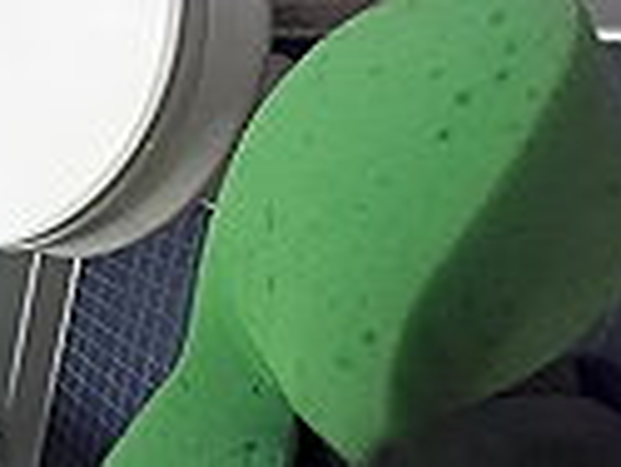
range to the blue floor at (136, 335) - 92.2 cm.
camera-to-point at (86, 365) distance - 100.2 cm.
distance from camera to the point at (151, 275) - 90.6 cm.
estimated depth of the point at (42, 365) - 101.2 cm.
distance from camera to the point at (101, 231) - 32.6 cm.
